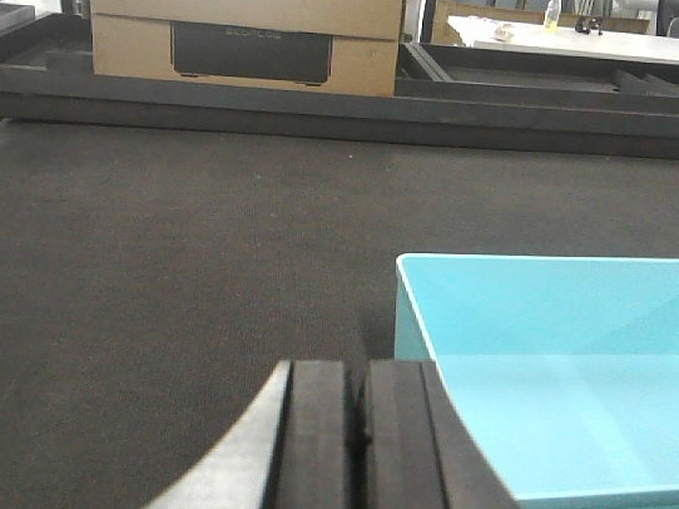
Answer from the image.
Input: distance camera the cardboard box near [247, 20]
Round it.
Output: 91 cm.
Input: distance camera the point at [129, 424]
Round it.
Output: 46 cm.
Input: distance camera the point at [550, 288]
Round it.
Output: 54 cm.
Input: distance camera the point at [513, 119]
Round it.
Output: 100 cm.
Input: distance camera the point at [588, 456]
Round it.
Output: 47 cm.
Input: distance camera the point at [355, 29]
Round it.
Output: 94 cm.
